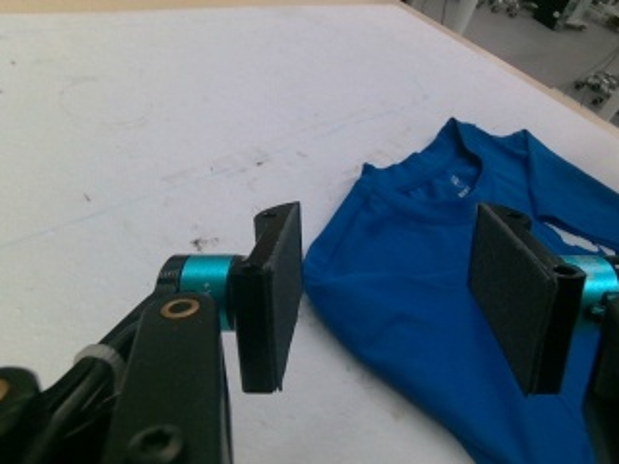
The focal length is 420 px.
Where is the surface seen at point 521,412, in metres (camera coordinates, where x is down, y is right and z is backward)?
(0.080, 0.094, -0.177)

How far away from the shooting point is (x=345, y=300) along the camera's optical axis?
195 mm

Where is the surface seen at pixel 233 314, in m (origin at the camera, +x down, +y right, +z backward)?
(0.016, -0.014, -0.083)

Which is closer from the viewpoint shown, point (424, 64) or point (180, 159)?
point (180, 159)

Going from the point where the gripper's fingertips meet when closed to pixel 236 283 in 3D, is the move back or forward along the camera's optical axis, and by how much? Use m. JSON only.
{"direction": "back", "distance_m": 0.031}

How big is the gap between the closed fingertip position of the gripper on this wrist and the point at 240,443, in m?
0.096

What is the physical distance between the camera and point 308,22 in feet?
1.500

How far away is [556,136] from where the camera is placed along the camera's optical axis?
16.44 inches

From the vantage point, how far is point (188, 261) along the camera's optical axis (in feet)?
0.284

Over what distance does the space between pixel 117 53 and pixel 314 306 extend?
0.246 m

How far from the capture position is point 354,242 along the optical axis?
0.230m

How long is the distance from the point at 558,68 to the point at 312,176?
132.18 inches

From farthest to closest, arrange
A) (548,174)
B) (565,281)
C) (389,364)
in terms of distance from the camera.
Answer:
1. (548,174)
2. (389,364)
3. (565,281)

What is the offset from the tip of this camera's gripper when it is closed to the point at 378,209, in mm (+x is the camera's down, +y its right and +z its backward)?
(-15, 20, -137)

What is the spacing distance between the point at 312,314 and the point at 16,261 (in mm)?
125

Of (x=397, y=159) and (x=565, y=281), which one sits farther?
(x=397, y=159)

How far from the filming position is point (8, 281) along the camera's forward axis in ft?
0.579

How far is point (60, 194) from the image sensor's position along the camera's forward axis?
21.3 centimetres

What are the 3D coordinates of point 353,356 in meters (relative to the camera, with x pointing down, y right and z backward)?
(0.055, 0.020, -0.186)

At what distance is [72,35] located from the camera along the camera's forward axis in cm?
31.7

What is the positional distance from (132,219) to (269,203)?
2.78 inches

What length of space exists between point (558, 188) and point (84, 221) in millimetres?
337

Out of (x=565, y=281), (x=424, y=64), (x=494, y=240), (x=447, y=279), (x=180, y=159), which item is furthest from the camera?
(x=424, y=64)

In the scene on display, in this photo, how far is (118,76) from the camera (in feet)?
0.968

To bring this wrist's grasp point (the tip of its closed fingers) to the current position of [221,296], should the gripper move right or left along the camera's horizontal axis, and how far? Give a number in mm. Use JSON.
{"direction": "left", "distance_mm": 37}

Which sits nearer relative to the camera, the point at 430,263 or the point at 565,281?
the point at 565,281

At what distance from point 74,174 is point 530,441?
24.9 cm
